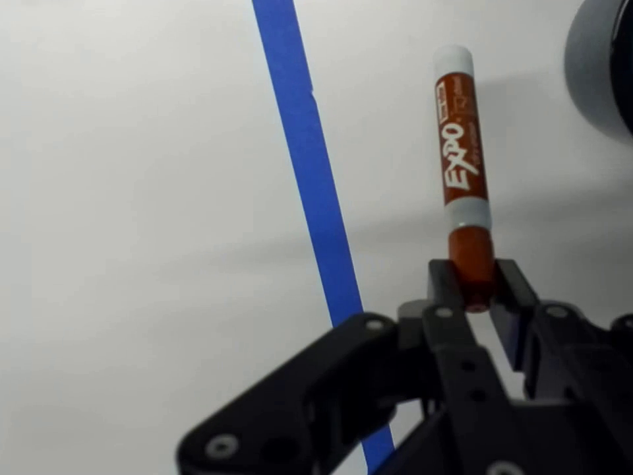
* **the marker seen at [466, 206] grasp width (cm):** 1.6
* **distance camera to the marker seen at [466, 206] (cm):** 17.3
